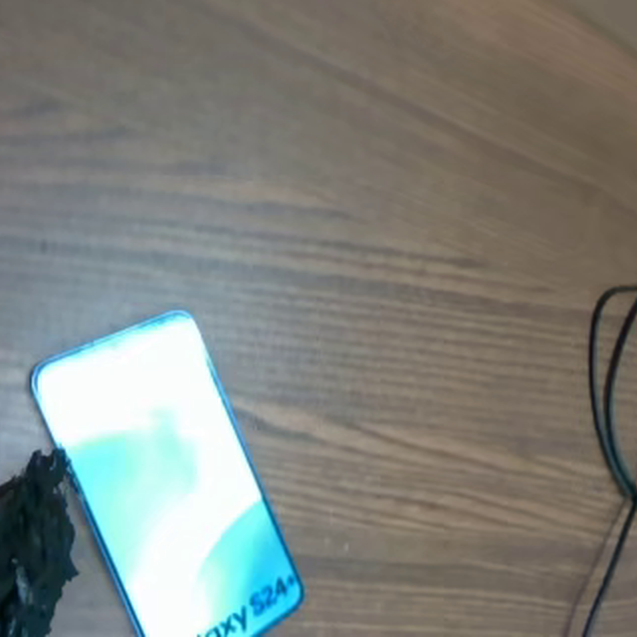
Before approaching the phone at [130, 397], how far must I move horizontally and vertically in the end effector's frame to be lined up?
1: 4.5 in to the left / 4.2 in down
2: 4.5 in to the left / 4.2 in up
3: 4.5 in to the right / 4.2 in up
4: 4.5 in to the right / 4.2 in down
1
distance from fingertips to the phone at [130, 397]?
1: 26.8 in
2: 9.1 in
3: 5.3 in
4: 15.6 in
2
